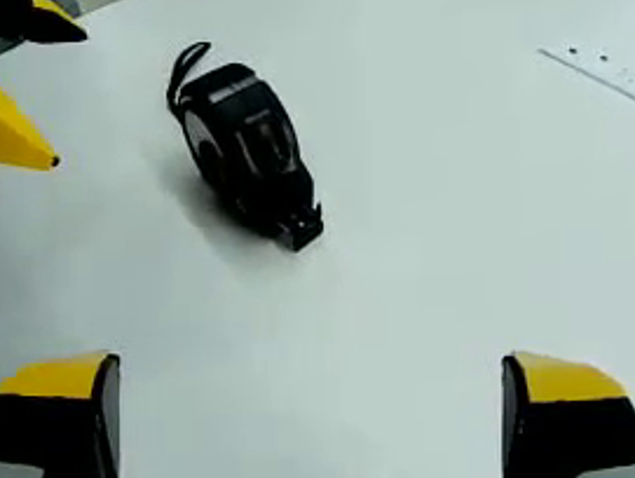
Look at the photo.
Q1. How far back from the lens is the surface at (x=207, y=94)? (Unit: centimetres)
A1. 26.4 cm, roughly.

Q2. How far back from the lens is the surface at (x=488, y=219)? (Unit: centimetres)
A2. 30.0 cm, roughly.

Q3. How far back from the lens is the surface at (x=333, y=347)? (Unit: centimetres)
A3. 25.3 cm, roughly.

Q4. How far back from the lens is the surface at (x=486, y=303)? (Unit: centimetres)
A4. 26.3 cm, roughly.

